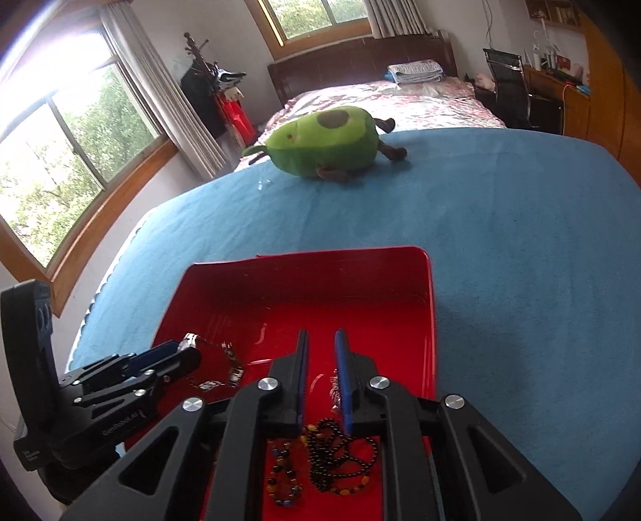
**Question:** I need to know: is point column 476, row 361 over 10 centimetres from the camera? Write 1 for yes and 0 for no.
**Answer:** 1

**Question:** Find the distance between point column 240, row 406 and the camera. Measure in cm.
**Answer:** 6.7

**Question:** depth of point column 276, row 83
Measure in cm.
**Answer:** 190.7

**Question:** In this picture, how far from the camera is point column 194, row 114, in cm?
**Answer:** 145.1

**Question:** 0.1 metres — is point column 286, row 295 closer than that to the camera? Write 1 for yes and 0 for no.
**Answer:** 0

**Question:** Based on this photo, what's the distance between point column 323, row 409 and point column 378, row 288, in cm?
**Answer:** 11.4

